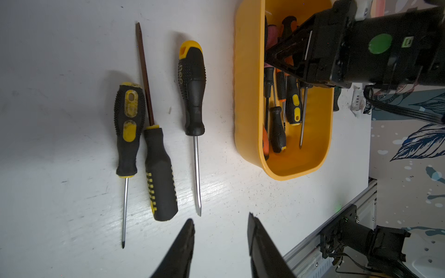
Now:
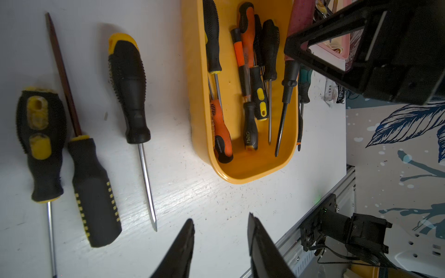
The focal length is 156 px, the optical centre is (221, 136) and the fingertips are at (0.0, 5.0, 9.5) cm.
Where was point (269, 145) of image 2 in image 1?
[299, 149]
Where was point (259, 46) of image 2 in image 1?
[298, 55]
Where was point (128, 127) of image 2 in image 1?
[189, 121]
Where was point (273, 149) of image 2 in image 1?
[304, 152]
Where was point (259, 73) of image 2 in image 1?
[295, 80]
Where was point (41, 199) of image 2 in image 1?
[124, 174]
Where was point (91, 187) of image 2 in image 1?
[161, 169]
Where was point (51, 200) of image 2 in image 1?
[129, 176]
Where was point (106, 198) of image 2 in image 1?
[170, 180]
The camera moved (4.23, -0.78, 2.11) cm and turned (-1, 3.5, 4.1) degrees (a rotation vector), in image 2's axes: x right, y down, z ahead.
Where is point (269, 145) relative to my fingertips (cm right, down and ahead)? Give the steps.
Match in image 1: (299, 149)
Lens distortion: small
With the camera's turn undone = (299, 149) rotated by (1, -3.5, -4.1) degrees = (288, 141)
Disparity in x = 288 - 269 = 19 px
Pixels from centre = 288 - 221 = 67 px
Depth = (focal length × move right - pixels from centre × move ahead) / disparity = (156 × 4.23 - 67 × 2.11) / 19 = (659.88 - 141.37) / 19 = 518.51 / 19 = 27.3 cm
Right of the camera = (x - centre x) × depth / focal length = (269 - 221) × 27.3 / 156 = 8.4 cm
Down from the camera = (y - centre y) × depth / focal length = (145 - 136) × 27.3 / 156 = 1.6 cm
From the fingertips = (right, down, depth) - fingertips = (8.4, 1.6, 27.3) - (0.0, 5.0, 9.5) = (8.4, -3.4, 17.8) cm
Between the fingers? no
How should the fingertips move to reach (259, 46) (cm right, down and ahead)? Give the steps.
Match in image 1: (298, 55)
Lens distortion: small
With the camera's turn undone = (298, 55) rotated by (1, -3.5, -4.1) degrees = (281, 49)
Disparity in x = 281 - 259 = 22 px
Pixels from centre = 281 - 221 = 60 px
Depth = (focal length × move right - pixels from centre × move ahead) / disparity = (156 × 4.23 - 60 × 2.11) / 22 = (659.88 - 126.6) / 22 = 533.28 / 22 = 24.2 cm
Right of the camera ≈ 5.9 cm
Down from the camera ≈ -13.1 cm
From the fingertips = (right, down, depth) - fingertips = (5.9, -13.1, 24.2) - (0.0, 5.0, 9.5) = (5.9, -18.1, 14.7) cm
Between the fingers? no
